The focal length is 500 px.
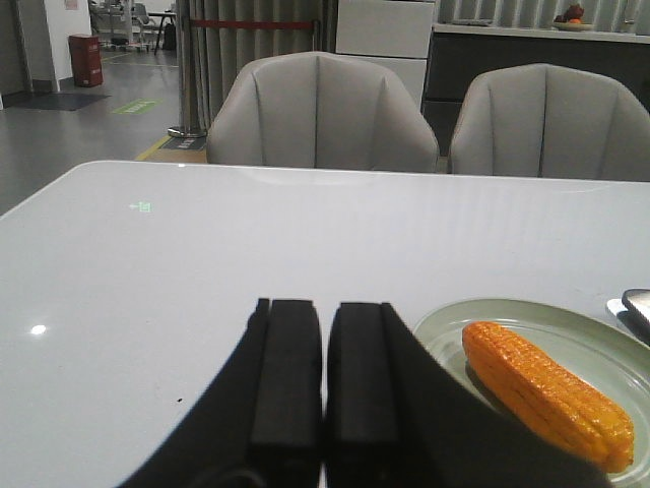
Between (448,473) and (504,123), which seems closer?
(448,473)

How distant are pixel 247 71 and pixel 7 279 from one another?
2.395 feet

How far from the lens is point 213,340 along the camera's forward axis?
41.8cm

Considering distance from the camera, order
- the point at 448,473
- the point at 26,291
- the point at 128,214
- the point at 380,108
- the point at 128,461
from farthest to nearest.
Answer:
1. the point at 380,108
2. the point at 128,214
3. the point at 26,291
4. the point at 128,461
5. the point at 448,473

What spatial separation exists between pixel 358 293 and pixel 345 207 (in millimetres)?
231

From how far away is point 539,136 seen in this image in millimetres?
1167

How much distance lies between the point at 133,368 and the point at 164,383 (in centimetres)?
3.1

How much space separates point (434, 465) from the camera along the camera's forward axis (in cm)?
6.3

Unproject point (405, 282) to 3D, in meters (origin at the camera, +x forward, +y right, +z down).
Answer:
(0.523, 0.084, 0.064)

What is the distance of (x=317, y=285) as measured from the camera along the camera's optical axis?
508 millimetres

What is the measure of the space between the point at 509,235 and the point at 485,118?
1.779 feet

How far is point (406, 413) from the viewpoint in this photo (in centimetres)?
7.7

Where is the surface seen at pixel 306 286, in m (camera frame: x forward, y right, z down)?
(0.505, -0.020, 0.066)

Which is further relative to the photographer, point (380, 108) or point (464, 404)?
point (380, 108)

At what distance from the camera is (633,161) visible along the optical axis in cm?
108.3

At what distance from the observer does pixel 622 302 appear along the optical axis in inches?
17.47

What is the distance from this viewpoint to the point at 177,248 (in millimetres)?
569

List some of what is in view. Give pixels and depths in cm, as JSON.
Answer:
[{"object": "plate", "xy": [609, 351], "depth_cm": 40.4}]
